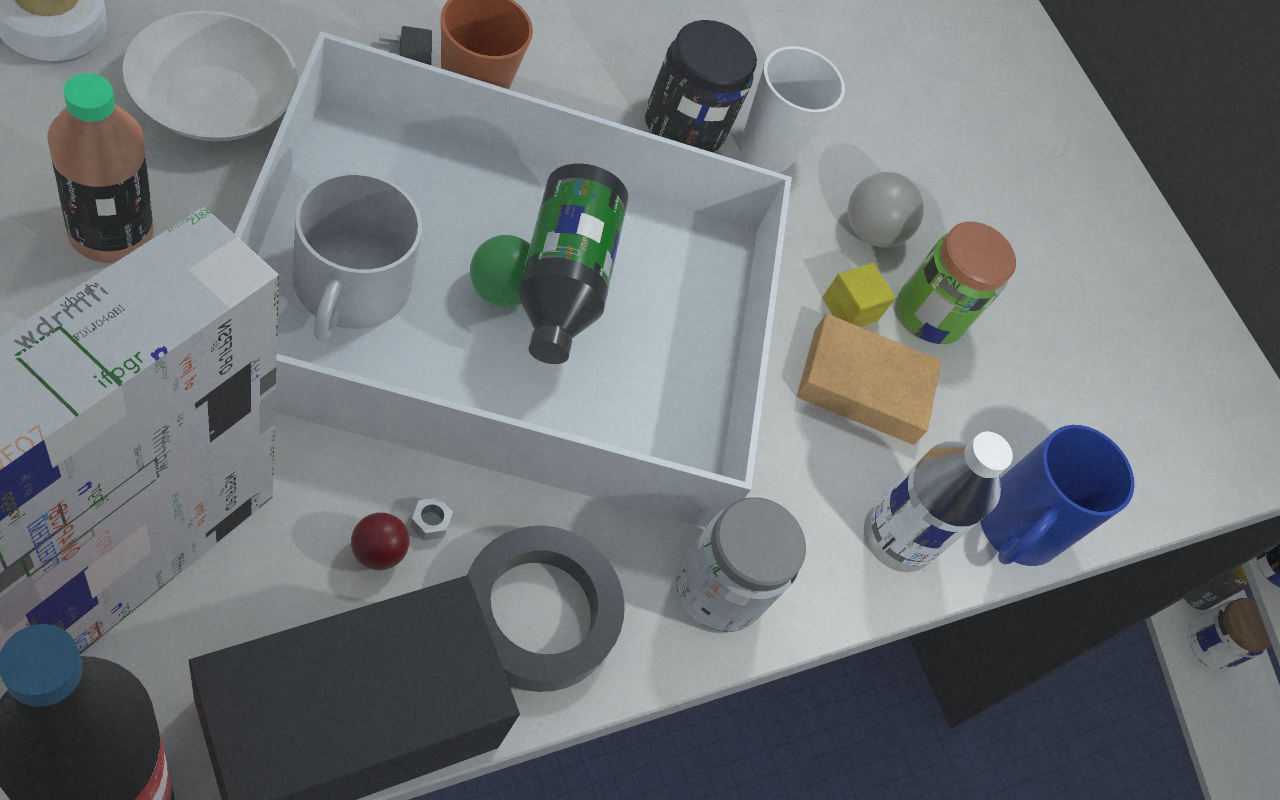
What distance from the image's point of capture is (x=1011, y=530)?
1010 millimetres

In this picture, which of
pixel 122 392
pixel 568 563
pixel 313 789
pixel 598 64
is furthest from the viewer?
pixel 598 64

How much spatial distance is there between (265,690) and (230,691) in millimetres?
20

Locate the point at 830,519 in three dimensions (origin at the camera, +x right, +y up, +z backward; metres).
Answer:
(0.150, -0.094, -1.009)

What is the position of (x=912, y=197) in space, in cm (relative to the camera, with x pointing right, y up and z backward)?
(23.7, 17.6, -111.3)

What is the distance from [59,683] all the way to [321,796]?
0.28m

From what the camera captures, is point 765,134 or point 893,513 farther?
point 765,134

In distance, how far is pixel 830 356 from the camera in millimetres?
1053

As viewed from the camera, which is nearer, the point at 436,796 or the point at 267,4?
the point at 267,4

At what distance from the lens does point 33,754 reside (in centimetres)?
57.8

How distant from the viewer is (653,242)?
1.09 metres

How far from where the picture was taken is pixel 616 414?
1002mm

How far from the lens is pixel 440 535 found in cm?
91.4

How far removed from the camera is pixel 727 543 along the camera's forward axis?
0.87 m

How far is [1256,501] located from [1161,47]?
17.96 inches

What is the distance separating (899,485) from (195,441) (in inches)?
19.97

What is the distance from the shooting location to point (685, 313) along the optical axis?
3.499 feet

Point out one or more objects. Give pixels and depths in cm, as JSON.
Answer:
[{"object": "bottle", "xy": [100, 172], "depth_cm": 86.7}, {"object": "jar", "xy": [701, 85], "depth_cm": 107.9}]
